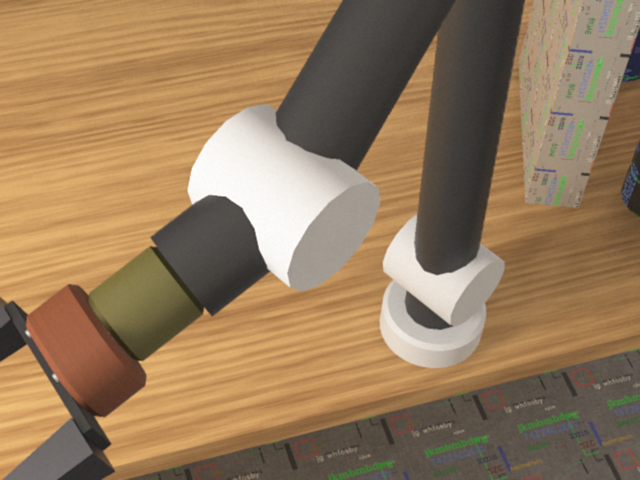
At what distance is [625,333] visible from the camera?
116.9cm

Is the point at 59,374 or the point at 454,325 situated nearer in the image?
the point at 59,374

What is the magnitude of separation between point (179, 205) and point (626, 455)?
96.3 centimetres

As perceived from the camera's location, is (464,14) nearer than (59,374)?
No

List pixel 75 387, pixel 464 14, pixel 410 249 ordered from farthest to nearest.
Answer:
pixel 410 249
pixel 464 14
pixel 75 387

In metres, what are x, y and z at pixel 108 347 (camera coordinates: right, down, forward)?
(-0.107, 0.055, 0.649)

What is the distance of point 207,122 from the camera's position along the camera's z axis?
1303 mm

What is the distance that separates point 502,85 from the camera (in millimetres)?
878

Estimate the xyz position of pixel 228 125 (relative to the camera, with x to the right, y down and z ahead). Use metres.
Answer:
(-0.048, -0.060, 0.674)

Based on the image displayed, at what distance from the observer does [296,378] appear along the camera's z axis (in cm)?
111.6

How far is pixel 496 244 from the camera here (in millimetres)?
1225

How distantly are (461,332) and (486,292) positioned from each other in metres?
0.047

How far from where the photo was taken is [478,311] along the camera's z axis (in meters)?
1.131

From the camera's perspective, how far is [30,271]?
1171 mm

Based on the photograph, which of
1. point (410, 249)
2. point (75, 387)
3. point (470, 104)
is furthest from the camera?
point (410, 249)

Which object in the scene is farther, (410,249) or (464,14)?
(410,249)

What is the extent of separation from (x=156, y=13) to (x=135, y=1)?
30 mm

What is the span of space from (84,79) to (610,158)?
548 mm

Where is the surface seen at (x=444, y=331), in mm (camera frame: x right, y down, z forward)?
(108, 80, 1115)

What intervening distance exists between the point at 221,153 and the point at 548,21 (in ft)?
2.080

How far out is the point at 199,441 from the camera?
1.071 m

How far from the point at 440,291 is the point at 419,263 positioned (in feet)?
0.097

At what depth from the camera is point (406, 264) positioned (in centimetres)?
106.9
